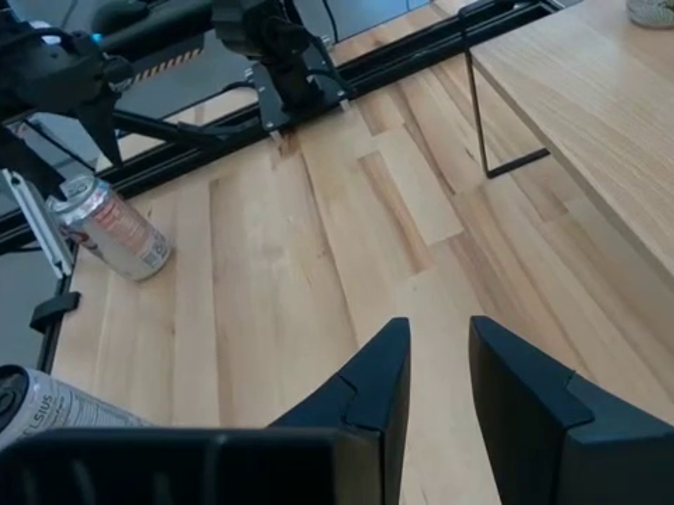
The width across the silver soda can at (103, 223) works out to 6.5 cm.
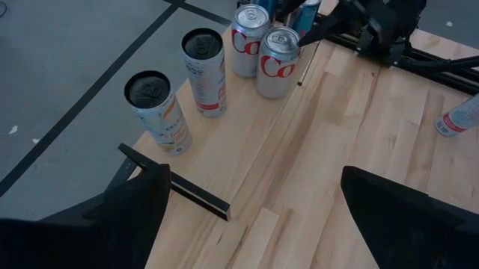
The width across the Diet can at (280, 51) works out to 5.9 cm.
